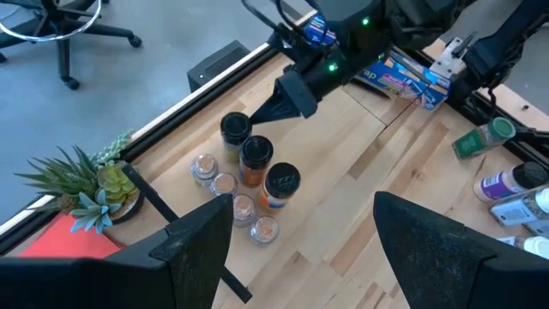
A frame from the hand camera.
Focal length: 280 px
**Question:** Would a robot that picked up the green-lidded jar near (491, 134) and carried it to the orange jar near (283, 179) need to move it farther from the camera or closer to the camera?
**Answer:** Closer.

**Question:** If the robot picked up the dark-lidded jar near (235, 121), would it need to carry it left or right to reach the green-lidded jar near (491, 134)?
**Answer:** Right.

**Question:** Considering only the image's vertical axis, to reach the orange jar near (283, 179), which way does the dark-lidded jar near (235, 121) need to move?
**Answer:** Down.

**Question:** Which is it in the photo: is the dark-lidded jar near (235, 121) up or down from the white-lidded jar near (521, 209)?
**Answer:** Up.

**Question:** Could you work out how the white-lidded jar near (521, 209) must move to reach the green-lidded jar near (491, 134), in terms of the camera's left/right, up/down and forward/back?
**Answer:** Left: 39 millimetres, then up: 140 millimetres, then forward: 20 millimetres.

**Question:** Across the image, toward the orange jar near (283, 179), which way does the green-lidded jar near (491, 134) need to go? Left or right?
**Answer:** Left.

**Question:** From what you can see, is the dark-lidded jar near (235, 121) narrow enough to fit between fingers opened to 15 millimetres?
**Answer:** No.

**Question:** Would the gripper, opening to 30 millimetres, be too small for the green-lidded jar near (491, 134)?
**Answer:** Yes.

